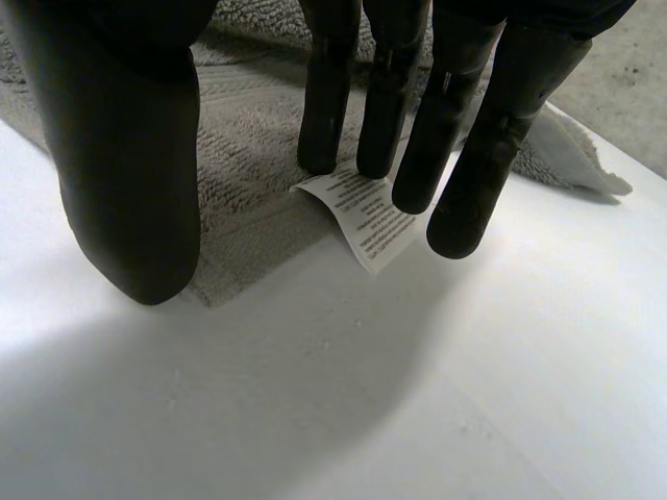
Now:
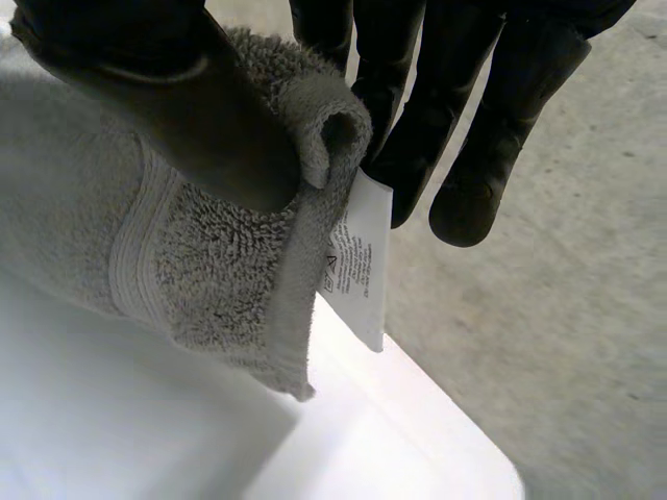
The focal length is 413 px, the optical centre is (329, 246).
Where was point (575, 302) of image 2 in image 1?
out of view
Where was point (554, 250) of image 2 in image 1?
out of view
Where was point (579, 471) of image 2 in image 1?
out of view
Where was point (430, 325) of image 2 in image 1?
out of view
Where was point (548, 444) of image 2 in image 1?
out of view
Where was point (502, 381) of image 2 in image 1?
out of view
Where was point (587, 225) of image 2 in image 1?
out of view
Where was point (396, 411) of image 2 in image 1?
out of view
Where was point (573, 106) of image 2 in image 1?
out of view
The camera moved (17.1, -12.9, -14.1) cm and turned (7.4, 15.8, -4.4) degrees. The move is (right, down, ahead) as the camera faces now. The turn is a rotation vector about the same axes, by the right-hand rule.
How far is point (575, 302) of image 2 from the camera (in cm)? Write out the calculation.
Same point in image 1: out of view, so can't triangulate
Estimated depth: about 59.8 cm
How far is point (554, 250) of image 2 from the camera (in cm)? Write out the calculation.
Same point in image 1: out of view, so can't triangulate
Estimated depth: about 60.2 cm
